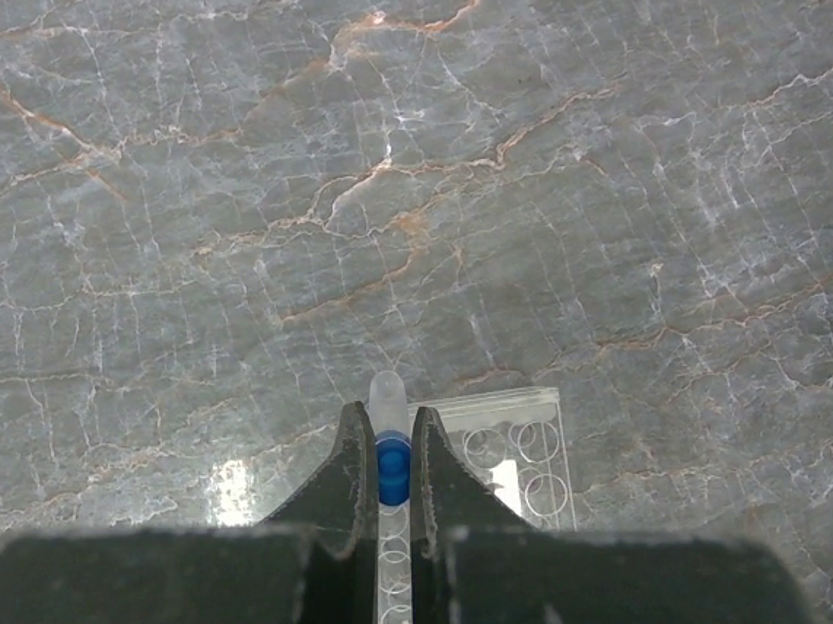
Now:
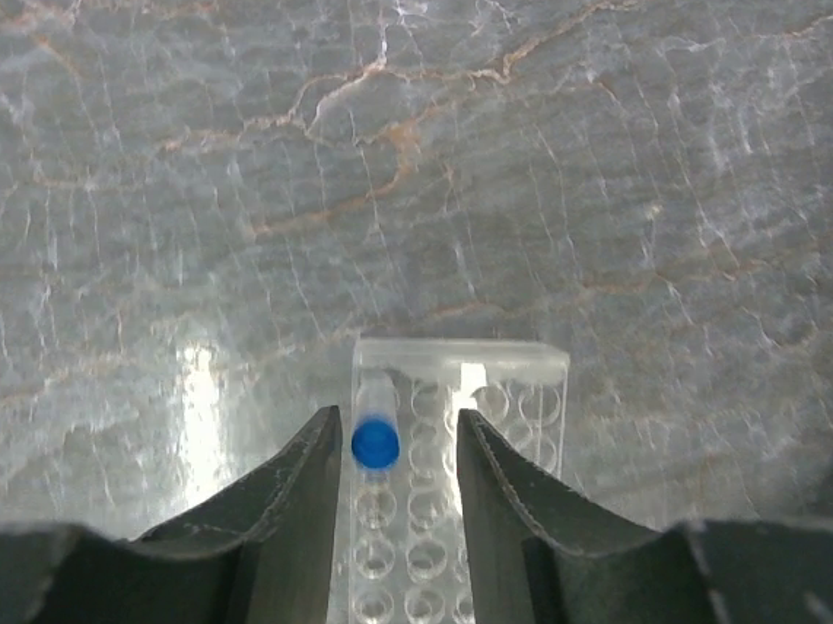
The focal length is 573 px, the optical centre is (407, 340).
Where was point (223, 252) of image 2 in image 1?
[254, 342]
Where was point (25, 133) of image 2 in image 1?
[76, 252]
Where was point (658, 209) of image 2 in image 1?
[659, 266]
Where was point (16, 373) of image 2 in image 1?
[62, 473]
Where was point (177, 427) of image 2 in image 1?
[214, 516]
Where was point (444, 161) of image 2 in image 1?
[452, 241]
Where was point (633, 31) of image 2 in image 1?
[611, 114]
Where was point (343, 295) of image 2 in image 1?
[368, 373]
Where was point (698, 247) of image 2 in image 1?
[704, 298]
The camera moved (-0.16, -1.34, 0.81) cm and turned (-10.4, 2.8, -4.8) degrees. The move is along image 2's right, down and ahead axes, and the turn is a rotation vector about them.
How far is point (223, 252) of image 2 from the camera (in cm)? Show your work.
Match in image 1: (254, 342)
Lens distortion: small
Corrected for the turn = (254, 342) rotated by (10.4, -2.8, 4.8) degrees = (225, 222)
Disparity in y = 222 − 252 = -30 px
Pixels from centre = 222 − 340 = -118 px
Depth = (focal length × move down − pixels from centre × move ahead) / disparity = (573 × (-1.34) − (-118) × 0.81) / (-30) = (-767.82 − (-95.58)) / (-30) = -672.24 / (-30) = 22.4 cm
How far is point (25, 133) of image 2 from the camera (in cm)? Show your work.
Match in image 1: (76, 252)
Lens distortion: small
Corrected for the turn = (76, 252) rotated by (10.4, -2.8, 4.8) degrees = (33, 105)
Disparity in y = 105 − 133 = -28 px
Pixels from centre = 105 − 340 = -235 px
Depth = (focal length × move down − pixels from centre × move ahead) / disparity = (573 × (-1.34) − (-235) × 0.81) / (-28) = (-767.82 − (-190.35)) / (-28) = -577.47 / (-28) = 20.6 cm
